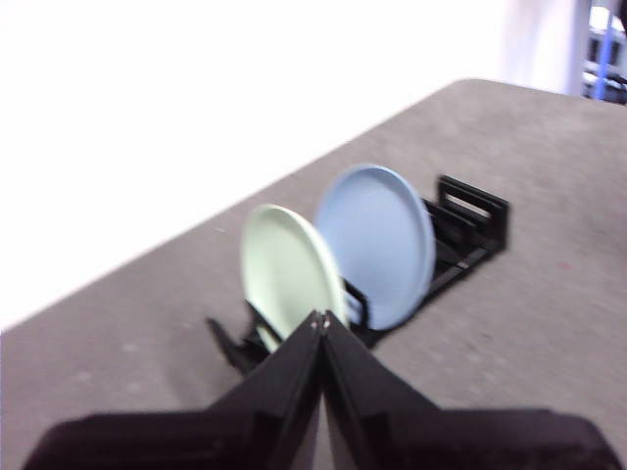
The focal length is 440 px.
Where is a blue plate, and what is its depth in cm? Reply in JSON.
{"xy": [373, 220], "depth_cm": 56.2}
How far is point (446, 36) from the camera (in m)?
1.034
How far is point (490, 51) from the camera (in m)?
1.145
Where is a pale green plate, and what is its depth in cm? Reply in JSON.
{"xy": [290, 274], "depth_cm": 52.6}
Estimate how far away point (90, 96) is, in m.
0.655
